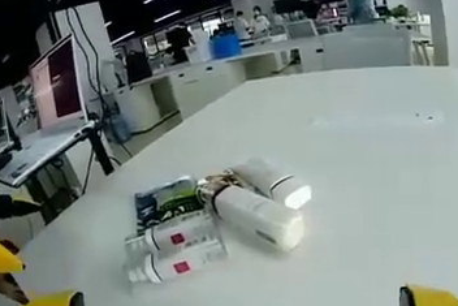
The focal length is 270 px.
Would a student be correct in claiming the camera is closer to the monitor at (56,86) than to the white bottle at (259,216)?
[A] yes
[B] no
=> B
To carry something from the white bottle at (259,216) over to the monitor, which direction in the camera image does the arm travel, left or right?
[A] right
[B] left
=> B
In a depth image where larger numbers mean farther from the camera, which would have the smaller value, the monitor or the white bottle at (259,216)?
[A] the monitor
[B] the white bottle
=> B
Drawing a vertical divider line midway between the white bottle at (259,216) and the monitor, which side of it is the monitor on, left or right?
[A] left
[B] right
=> A
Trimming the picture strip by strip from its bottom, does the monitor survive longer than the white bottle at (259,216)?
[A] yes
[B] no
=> A
